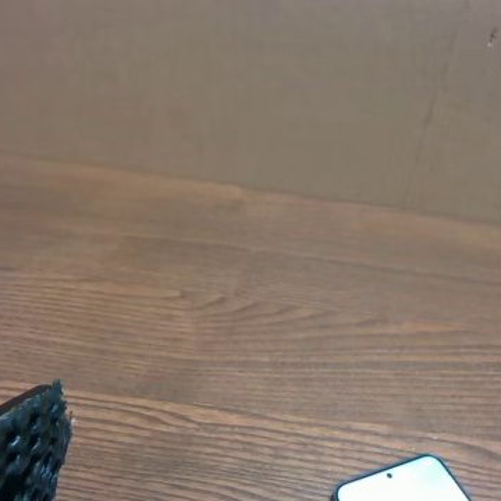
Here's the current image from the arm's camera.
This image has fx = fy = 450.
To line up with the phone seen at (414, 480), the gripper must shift right.
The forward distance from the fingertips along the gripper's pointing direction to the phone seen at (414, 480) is 10.6 centimetres.
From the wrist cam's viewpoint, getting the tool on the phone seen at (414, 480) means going down.
